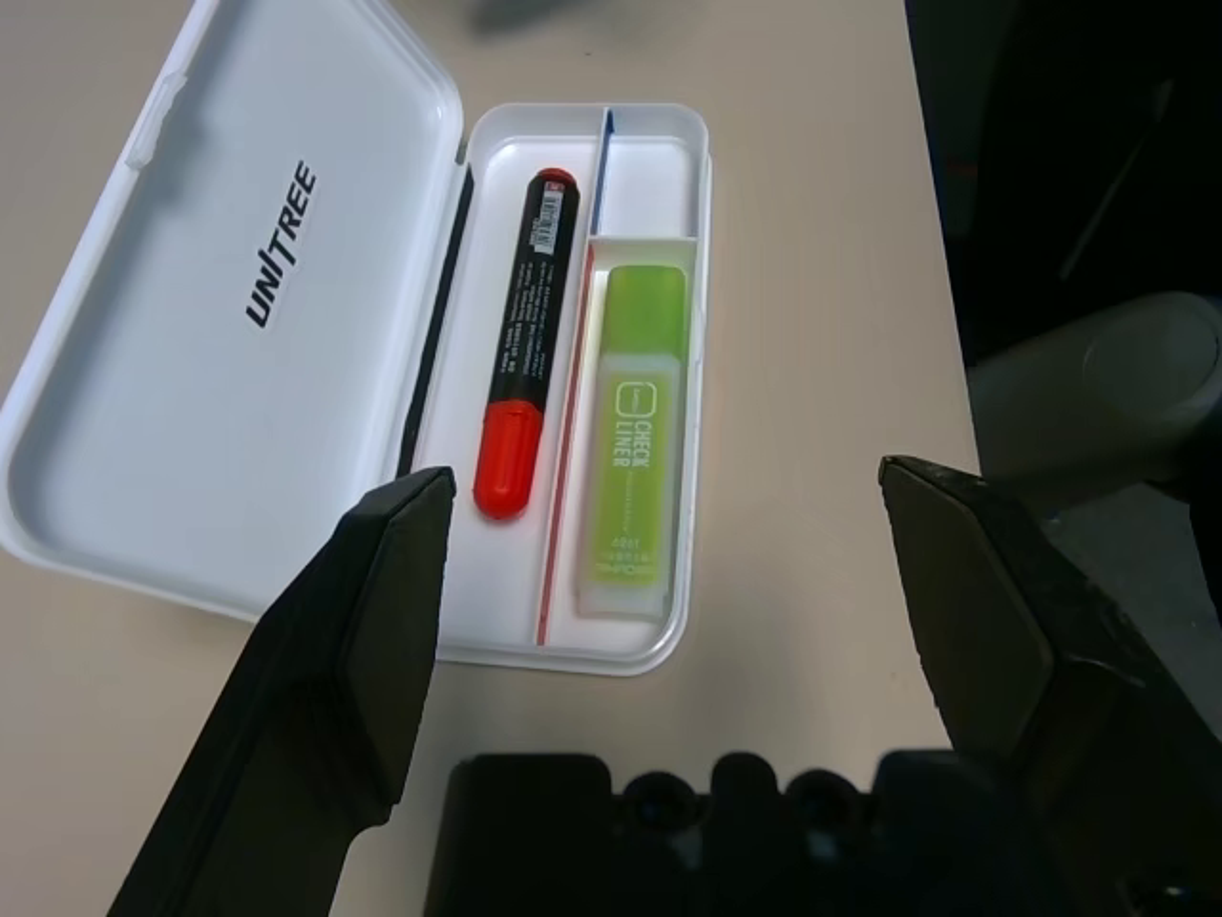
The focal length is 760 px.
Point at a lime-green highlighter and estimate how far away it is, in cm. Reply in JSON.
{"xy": [625, 574], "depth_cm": 20.0}
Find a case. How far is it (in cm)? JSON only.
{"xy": [201, 411], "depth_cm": 17.5}
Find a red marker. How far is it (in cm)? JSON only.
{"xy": [548, 218], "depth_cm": 24.7}
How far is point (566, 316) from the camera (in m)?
0.246
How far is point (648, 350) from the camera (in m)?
0.227
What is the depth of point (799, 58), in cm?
29.6
